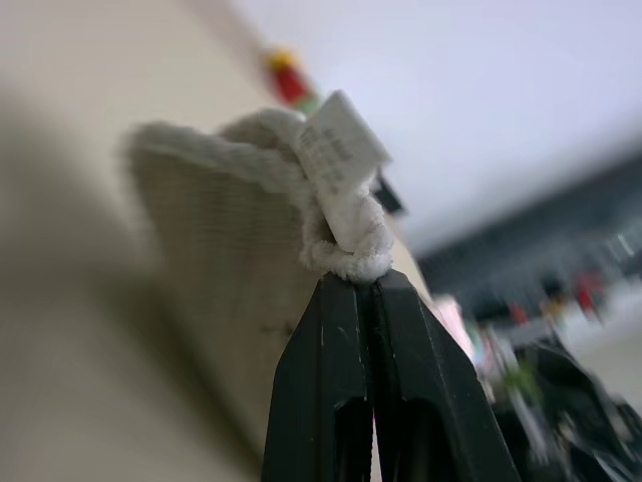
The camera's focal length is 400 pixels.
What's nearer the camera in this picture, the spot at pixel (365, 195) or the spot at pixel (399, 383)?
The spot at pixel (399, 383).
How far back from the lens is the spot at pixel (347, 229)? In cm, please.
8.5 centimetres.
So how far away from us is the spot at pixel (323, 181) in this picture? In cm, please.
9.1 centimetres.
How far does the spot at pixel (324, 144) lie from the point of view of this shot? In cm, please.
9.4 centimetres.
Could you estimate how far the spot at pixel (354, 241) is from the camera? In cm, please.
8.4 centimetres.
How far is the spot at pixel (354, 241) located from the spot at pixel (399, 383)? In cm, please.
3.3 centimetres.
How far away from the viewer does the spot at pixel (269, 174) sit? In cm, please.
10.3 centimetres.
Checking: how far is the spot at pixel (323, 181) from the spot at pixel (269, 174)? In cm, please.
1.9 centimetres.
